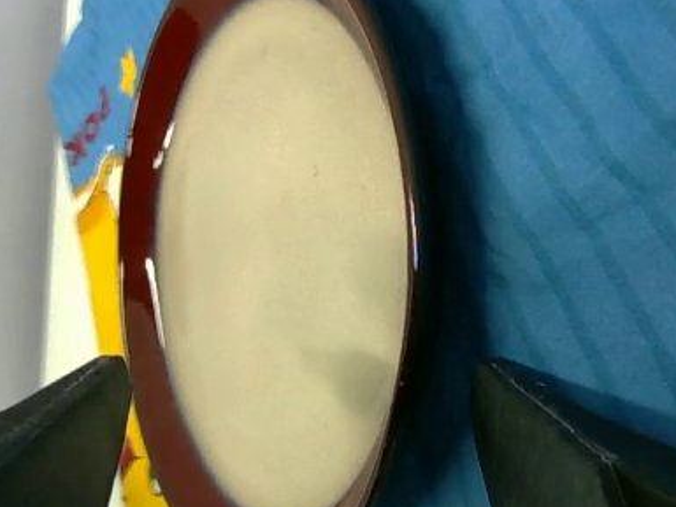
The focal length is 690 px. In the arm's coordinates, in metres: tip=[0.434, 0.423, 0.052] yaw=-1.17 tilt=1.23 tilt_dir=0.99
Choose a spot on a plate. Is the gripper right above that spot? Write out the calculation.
Plate: at (287, 244)
Going straight down, the gripper lands at: (399, 364)
Gap right in the picture ≈ -0.053 m
Gap up in the picture ≈ 0.032 m
Picture right, in the arm's axes = (cos(yaw), sin(yaw)) = (cos(-1.17), sin(-1.17)) = (0.390, -0.921)
Picture up, in the arm's axes = (-sin(yaw), cos(yaw)) = (0.921, 0.390)
Move = gap right × picture right + gap up × picture up = -0.053 × (0.390, -0.921) + 0.032 × (0.921, 0.390) = (0.009, 0.061) m
Target = tip + move = (0.434, 0.423) + (0.009, 0.061) = (0.443, 0.484) m
Distance to move = √(0.009² + 0.061²) = 0.062 m
Lined up (within 0.02 m)? 0.062 ≥ 0.02, so no
